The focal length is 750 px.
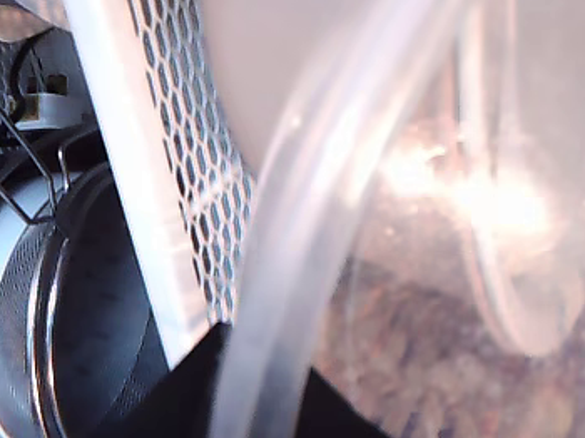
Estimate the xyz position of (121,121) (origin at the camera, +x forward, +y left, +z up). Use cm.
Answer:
(23.8, 5.5, 3.2)

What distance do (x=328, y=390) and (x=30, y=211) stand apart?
1.302 ft

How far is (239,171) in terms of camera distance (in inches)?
11.98

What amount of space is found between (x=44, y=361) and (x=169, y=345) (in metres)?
0.179

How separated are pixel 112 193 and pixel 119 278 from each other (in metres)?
0.058

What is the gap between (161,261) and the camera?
0.267m

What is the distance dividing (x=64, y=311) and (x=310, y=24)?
0.311 meters

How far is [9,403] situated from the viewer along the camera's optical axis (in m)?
0.446

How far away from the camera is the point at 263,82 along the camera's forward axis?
0.708 feet

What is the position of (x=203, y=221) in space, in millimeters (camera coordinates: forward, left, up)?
(287, 34, -1)

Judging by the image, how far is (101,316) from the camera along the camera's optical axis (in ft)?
1.594

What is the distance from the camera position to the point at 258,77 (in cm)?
21.6

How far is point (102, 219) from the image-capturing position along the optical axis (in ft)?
1.575

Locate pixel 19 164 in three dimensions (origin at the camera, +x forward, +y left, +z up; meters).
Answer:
(0.487, 0.181, 0.036)

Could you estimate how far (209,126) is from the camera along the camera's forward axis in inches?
11.15

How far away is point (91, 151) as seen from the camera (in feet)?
1.664

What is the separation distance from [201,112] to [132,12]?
5.1cm
